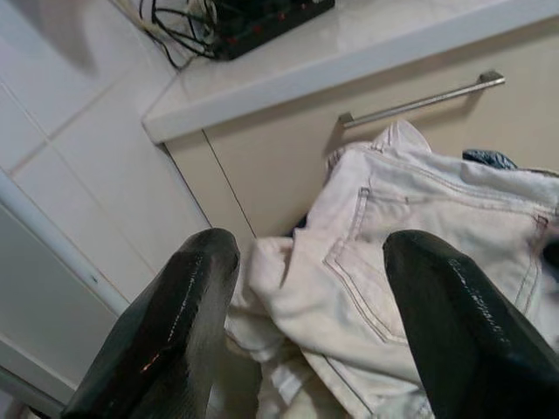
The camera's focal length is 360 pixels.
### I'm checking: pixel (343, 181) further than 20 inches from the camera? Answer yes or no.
no

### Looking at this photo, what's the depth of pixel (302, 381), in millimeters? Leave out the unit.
266

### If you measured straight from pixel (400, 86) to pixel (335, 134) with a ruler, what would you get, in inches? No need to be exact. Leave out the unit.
4

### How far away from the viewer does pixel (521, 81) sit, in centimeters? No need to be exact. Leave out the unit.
43

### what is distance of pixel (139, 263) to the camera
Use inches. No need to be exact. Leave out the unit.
14

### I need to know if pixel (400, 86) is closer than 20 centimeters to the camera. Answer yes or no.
no

